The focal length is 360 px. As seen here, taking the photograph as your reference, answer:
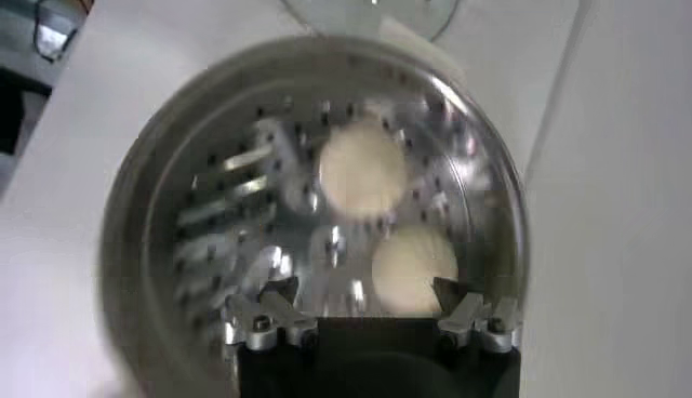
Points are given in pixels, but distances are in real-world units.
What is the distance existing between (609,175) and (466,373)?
0.60 meters

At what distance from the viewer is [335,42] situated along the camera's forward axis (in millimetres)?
290

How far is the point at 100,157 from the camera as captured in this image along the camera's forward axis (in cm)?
40.8

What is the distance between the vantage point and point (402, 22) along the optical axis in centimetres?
49.9

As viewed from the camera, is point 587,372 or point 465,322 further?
point 587,372

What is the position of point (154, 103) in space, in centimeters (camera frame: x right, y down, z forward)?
(-23.5, -11.7, 42.2)

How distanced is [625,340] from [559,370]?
140 mm

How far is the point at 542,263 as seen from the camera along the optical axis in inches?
21.89

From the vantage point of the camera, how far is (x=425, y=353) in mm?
142

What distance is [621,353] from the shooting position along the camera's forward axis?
586mm

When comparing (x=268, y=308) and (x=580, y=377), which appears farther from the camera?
(x=580, y=377)

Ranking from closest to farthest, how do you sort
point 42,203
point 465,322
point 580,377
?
point 465,322 < point 42,203 < point 580,377

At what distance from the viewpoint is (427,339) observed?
151 mm

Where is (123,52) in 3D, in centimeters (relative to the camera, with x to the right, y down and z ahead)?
(-26.7, -17.5, 41.4)

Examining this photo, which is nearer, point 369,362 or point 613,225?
point 369,362

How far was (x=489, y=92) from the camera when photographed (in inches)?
21.21

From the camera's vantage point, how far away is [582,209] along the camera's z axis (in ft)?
1.87

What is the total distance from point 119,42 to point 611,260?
2.563 ft

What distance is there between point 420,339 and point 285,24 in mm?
439

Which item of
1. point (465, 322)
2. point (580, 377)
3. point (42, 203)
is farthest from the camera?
point (580, 377)

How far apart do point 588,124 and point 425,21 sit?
31.9 cm

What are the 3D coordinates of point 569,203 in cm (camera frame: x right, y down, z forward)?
(35.3, 0.5, 56.6)

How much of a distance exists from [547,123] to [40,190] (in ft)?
2.25
